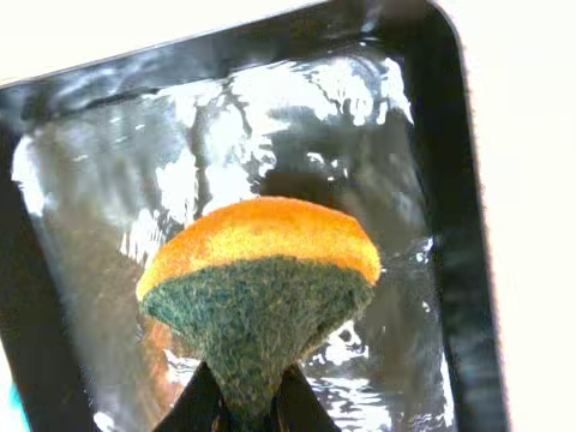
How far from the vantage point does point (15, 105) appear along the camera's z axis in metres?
0.143

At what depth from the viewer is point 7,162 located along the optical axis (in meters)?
0.161

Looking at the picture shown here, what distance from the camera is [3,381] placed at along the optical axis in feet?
0.608

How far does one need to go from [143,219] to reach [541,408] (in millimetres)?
202

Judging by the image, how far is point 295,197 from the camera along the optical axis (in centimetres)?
17.0

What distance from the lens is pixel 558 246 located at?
6.94 inches

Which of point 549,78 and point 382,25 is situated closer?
point 382,25

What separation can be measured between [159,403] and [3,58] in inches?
7.18

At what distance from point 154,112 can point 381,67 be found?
0.318 ft

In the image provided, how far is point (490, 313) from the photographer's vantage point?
14.0cm

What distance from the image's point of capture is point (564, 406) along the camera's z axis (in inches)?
7.47

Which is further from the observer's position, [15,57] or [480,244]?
[15,57]

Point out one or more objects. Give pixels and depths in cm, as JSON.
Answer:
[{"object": "orange-and-green sponge", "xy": [257, 270], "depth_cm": 7.7}, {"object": "black tray", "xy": [454, 179], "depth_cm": 14.5}]

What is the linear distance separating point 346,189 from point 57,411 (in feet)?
0.536

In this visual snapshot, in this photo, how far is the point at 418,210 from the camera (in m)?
0.171

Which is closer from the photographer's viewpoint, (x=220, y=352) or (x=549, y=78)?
(x=220, y=352)

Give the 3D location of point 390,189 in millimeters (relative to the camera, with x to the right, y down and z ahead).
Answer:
(43, -11, 170)

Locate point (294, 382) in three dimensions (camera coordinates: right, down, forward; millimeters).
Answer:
(1, 30, 70)
